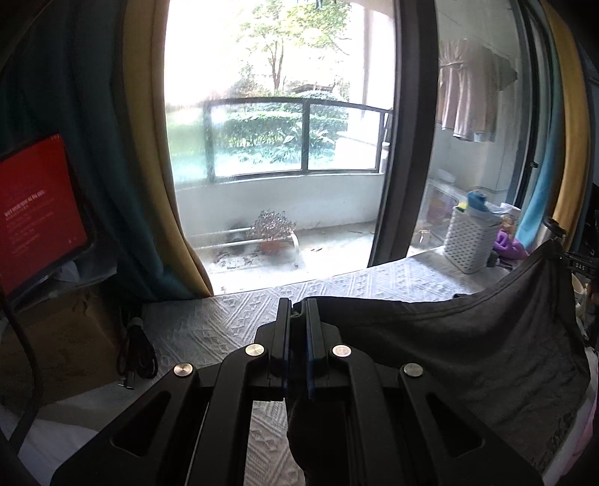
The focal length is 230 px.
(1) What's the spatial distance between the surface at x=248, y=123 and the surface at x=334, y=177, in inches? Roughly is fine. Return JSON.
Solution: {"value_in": 32}
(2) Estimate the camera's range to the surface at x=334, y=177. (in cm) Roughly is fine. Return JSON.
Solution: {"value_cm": 184}
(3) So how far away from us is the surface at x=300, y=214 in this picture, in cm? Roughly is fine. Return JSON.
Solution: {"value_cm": 183}
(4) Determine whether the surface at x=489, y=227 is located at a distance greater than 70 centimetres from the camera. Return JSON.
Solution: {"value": false}
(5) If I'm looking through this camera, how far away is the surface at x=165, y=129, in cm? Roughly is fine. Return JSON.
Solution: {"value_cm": 17}
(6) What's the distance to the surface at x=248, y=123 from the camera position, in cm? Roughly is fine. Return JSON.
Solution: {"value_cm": 147}
